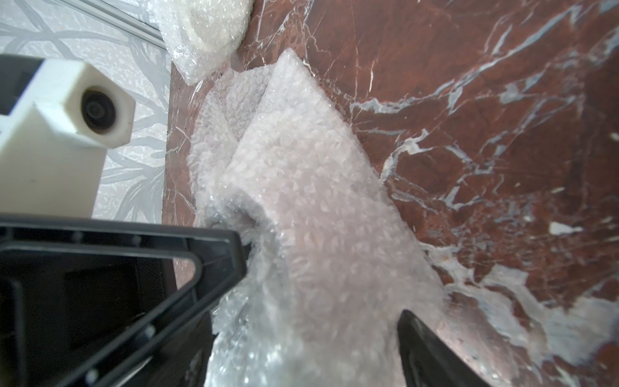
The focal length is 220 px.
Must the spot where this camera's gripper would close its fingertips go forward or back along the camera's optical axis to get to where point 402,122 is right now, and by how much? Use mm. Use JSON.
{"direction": "forward", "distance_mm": 43}

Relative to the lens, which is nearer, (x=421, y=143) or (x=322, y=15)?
(x=421, y=143)

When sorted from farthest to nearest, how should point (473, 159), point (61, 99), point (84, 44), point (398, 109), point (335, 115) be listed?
point (84, 44), point (335, 115), point (398, 109), point (473, 159), point (61, 99)

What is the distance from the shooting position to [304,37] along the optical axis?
0.210 meters

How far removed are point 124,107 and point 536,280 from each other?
213 millimetres

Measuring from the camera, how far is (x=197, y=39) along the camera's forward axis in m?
0.256

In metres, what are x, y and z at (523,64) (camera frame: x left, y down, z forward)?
(-0.103, -0.057, 0.101)

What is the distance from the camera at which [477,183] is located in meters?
0.110

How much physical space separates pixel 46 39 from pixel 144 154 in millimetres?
273

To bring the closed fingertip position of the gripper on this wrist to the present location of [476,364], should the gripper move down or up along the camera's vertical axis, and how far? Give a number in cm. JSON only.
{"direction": "down", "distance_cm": 2.6}

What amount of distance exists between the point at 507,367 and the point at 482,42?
0.147 metres

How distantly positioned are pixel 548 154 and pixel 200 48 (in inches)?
12.41

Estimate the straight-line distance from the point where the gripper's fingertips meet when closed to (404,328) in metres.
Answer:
0.041

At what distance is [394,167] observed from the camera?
140 millimetres

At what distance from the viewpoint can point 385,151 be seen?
146mm

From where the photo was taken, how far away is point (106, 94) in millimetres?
108

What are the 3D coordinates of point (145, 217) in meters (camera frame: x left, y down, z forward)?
(0.420, 0.057, 0.583)

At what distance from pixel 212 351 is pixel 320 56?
0.695 ft

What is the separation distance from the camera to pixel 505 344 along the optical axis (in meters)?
0.099

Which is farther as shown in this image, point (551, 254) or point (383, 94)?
point (383, 94)

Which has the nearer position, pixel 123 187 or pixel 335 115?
pixel 335 115

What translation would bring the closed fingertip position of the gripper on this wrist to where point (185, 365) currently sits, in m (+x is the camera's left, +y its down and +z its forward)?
(0.041, 0.004, -0.021)

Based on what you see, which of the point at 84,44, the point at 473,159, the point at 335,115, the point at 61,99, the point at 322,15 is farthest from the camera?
the point at 84,44

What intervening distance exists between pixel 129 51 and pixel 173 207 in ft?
1.367

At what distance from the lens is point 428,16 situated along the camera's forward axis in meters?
0.131

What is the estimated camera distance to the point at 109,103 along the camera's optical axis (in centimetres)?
11.0

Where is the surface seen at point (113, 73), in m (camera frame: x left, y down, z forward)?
(0.470, -0.285, 0.542)
